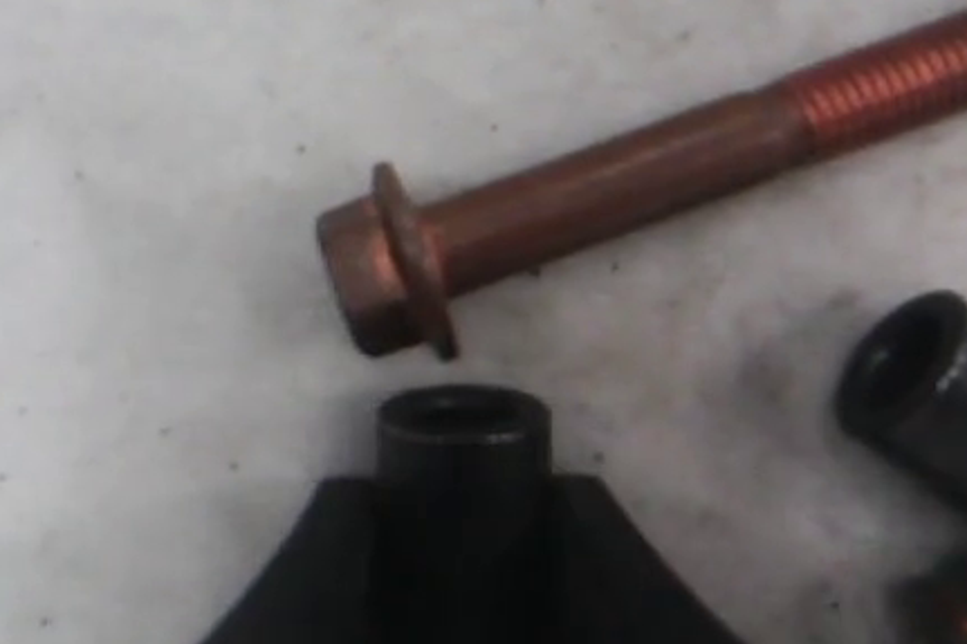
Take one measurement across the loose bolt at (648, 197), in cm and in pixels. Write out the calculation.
Real size ≈ 6.2 cm
Edge pixels: (333, 282), (940, 120)
Apparent size = √((940 - 333)² + (282 - 120)²) = 628 px
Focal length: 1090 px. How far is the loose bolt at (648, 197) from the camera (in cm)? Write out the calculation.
Distance = focal length × real size / apparent size = 1090 × 6.2 / 628 = 10.8 cm
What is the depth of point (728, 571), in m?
0.121
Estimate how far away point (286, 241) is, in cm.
11.2
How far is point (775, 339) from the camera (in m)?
0.116
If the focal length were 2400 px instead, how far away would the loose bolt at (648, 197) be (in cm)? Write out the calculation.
Distance = focal length × real size / apparent size = 2400 × 6.2 / 628 = 23.7 cm
